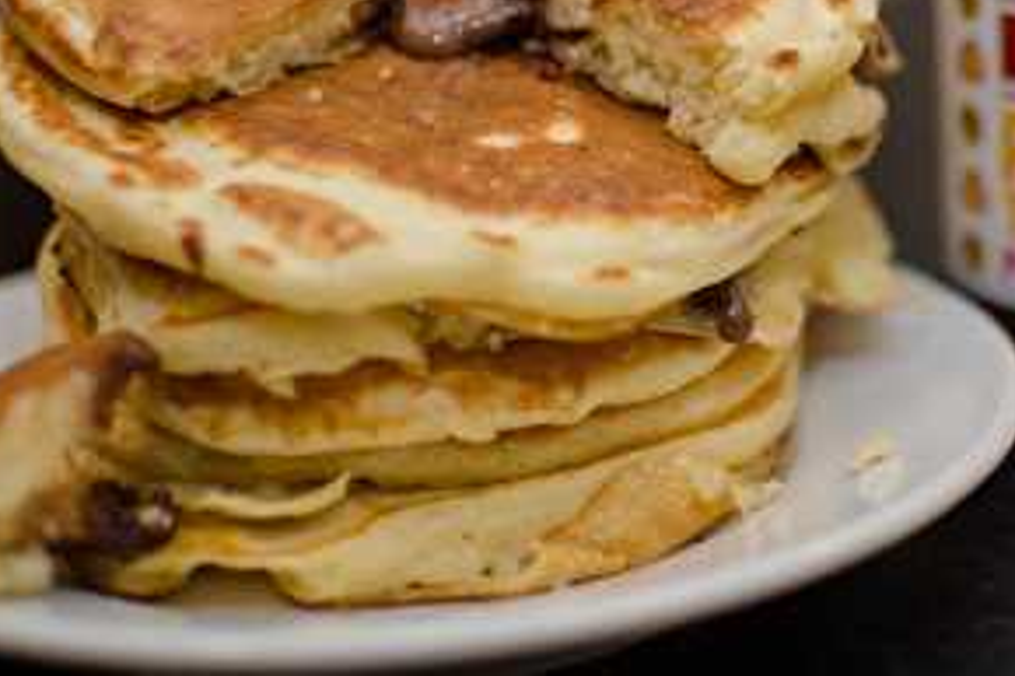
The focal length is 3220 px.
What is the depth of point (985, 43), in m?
0.43
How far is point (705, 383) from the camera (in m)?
0.39
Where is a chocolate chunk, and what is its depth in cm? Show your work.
Position in the image: (460, 12)
Edge pixels: (383, 22), (537, 1)
Size in the image = √((537 - 383)² + (22 - 1)²) = 155 px
Physical size ≈ 2.0 cm
Distance from the camera = focal length × physical size / size in the image = 3220 × 2.0 / 155 = 41.5 cm
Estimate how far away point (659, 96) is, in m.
0.40
